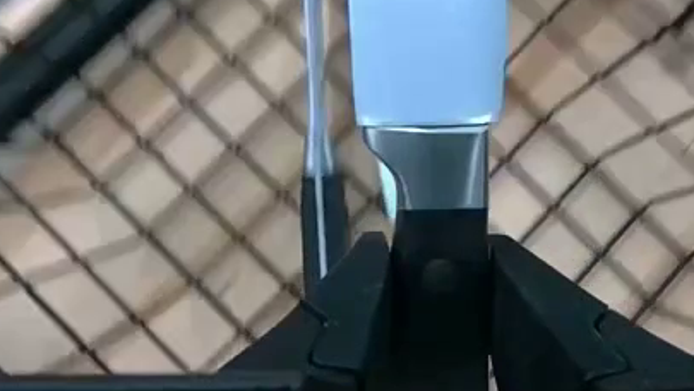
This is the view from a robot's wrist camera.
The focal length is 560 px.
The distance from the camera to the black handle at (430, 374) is 9 centimetres.
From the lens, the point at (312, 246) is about 21 centimetres away.
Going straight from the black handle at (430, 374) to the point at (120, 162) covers 18 centimetres.
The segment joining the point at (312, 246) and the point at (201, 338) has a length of 6 centimetres.
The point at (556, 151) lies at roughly 23 centimetres from the camera.
